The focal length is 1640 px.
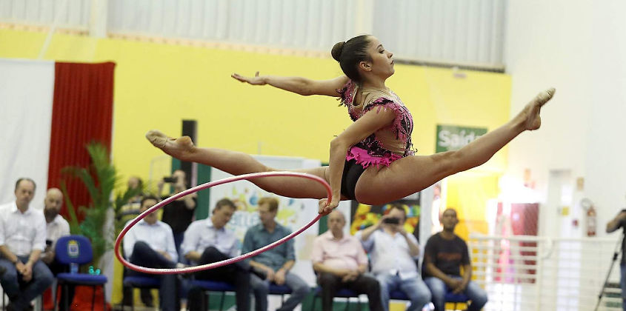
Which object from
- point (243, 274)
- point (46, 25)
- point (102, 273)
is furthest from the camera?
point (46, 25)

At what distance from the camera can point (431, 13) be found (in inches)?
1116

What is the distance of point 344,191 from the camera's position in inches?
340

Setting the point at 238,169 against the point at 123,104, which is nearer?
the point at 238,169

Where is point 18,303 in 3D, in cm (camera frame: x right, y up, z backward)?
(-273, -138, -1524)

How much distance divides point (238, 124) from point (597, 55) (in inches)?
218

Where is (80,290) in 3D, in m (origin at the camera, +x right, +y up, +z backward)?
(-2.66, -1.55, -18.83)

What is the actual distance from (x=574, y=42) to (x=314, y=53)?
15.2 feet

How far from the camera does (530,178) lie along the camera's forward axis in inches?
1046

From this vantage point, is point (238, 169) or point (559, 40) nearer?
point (238, 169)

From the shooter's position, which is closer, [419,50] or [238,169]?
[238,169]

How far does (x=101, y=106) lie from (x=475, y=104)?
6735mm

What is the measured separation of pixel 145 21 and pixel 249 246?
33.5 feet

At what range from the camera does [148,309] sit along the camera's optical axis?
871 inches

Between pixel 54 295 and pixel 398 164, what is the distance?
865cm

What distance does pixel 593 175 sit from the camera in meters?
23.3

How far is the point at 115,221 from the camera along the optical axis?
69.4 ft

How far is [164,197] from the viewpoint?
19250 millimetres

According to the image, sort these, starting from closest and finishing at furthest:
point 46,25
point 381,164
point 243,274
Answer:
point 381,164
point 243,274
point 46,25

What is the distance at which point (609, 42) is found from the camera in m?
23.2

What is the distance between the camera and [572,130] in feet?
80.2

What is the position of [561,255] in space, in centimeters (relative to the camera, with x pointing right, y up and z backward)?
(363, -147, -2405)

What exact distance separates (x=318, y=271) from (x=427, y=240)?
164cm
